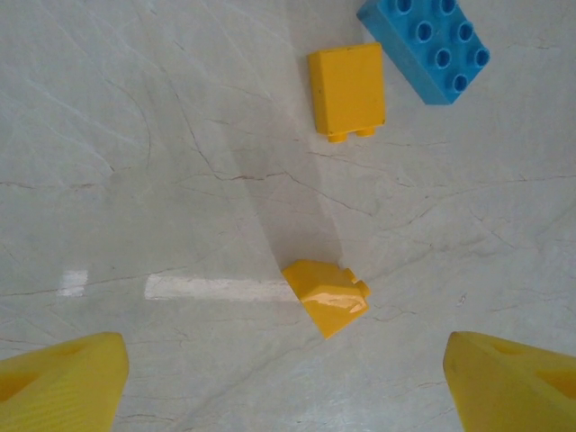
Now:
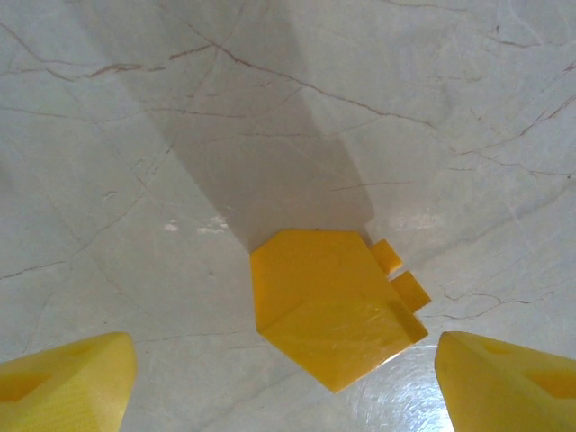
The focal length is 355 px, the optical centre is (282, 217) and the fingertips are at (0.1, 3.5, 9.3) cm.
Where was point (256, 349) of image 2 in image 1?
[272, 331]
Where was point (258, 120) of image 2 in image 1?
[297, 205]
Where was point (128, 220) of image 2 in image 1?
[226, 247]
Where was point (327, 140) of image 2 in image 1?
[325, 217]
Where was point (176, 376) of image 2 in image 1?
[223, 347]
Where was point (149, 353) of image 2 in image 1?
[213, 329]
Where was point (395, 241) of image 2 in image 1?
[352, 269]
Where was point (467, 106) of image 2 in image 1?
[386, 208]
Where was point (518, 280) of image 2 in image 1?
[410, 299]
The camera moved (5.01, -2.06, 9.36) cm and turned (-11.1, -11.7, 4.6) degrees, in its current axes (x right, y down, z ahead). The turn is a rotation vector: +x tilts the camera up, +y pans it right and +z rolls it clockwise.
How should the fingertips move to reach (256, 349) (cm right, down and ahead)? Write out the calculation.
In image 1: (272, 331)
Lens distortion: small
With the camera's turn undone = (272, 331) rotated by (11.1, 11.7, -4.6) degrees = (350, 257)
Disparity in x = 350 - 256 = 94 px
Pixels from centre = 350 - 282 = 68 px
Depth = (focal length × move right - pixels from centre × move ahead) / disparity = (355 × 5.01 - 68 × 9.36) / 94 = (1778.55 - 636.48) / 94 = 1142.07 / 94 = 12.1 cm
Right of the camera = (x - centre x) × depth / focal length = (256 - 282) × 12.1 / 355 = -0.9 cm
Down from the camera = (y - centre y) × depth / focal length = (349 - 217) × 12.1 / 355 = 4.5 cm
Offset = (right, down, depth) - fingertips = (-0.9, 4.5, 12.1) - (0.1, 3.5, 9.3) = (-1.0, 1.0, 2.8) cm
Is that point where the fingertips would close? no
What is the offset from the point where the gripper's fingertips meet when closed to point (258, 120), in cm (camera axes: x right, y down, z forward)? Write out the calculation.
In image 1: (297, 205)
Lens distortion: small
With the camera's turn undone = (297, 205) rotated by (11.1, 11.7, -4.6) degrees = (369, 129)
Disparity in x = 369 - 258 = 111 px
Pixels from centre = 369 - 282 = 87 px
Depth = (focal length × move right - pixels from centre × move ahead) / disparity = (355 × 5.01 - 87 × 9.36) / 111 = (1778.55 - 814.32) / 111 = 964.23 / 111 = 8.7 cm
Right of the camera = (x - centre x) × depth / focal length = (258 - 282) × 8.7 / 355 = -0.6 cm
Down from the camera = (y - centre y) × depth / focal length = (120 - 217) × 8.7 / 355 = -2.4 cm
Offset = (right, down, depth) - fingertips = (-0.6, -2.4, 8.7) - (0.1, 3.5, 9.3) = (-0.7, -5.9, -0.6) cm
Is that point where the fingertips would close? no
